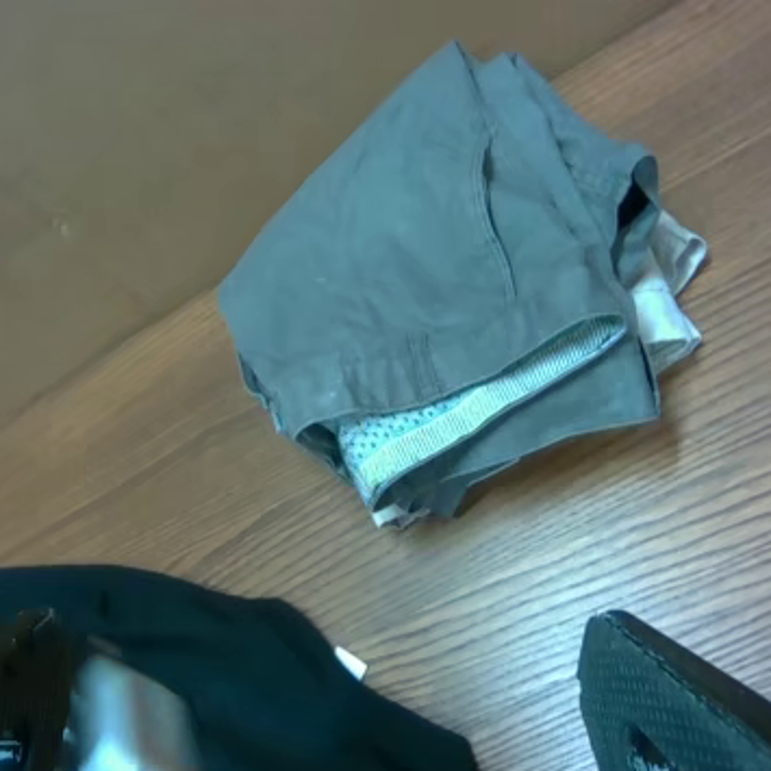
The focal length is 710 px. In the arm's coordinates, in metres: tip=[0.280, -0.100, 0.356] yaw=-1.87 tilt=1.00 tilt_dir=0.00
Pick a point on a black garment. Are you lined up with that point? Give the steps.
Black garment: at (294, 724)
Where the gripper would land if lowered straight down: (603, 744)
Gap right in the picture ≈ -0.192 m
Gap up in the picture ≈ 0.015 m
Picture right, in the arm's axes = (cos(yaw), sin(yaw)) = (cos(-1.87), sin(-1.87)) = (-0.295, -0.956)
Picture up, in the arm's axes = (-sin(yaw), cos(yaw)) = (0.956, -0.295)
Move = gap right · picture right + gap up · picture up = -0.192 · (-0.295, -0.956) + 0.015 · (0.956, -0.295) = (0.071, 0.179) m
New position = tip + move = (0.280, -0.100) + (0.071, 0.179) = (0.351, 0.079) m
Length of the move = √(0.071² + 0.179²) = 0.193 m
Lined up (within 0.02 m)? 0.193 ≥ 0.02, so no
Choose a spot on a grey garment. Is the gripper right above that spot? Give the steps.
Grey garment: at (452, 246)
Where the gripper would land if lowered straight down: (603, 744)
Gap right in the picture ≈ -0.034 m
Gap up in the picture ≈ 0.289 m
Picture right, in the arm's axes = (cos(yaw), sin(yaw)) = (cos(-1.87), sin(-1.87)) = (-0.295, -0.956)
Picture up, in the arm's axes = (-sin(yaw), cos(yaw)) = (0.956, -0.295)
Move = gap right · picture right + gap up · picture up = -0.034 · (-0.295, -0.956) + 0.289 · (0.956, -0.295) = (0.286, -0.053) m
New position = tip + move = (0.280, -0.100) + (0.286, -0.053) = (0.566, -0.153) m
Length of the move = √(0.286² + (-0.053)²) = 0.291 m
Lined up (within 0.02 m)? 0.291 ≥ 0.02, so no
